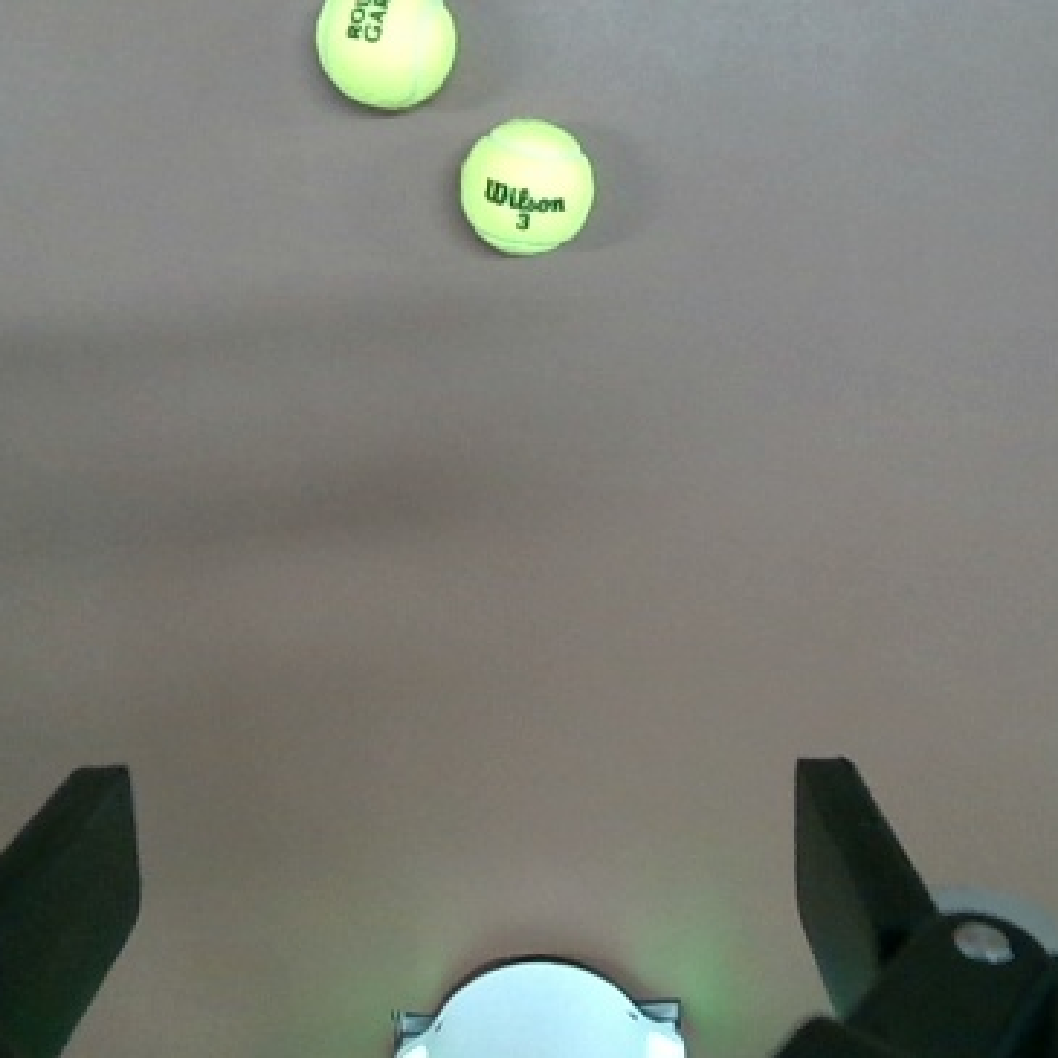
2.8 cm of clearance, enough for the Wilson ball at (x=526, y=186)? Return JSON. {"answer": false}
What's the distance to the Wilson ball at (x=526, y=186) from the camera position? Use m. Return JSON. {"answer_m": 0.546}
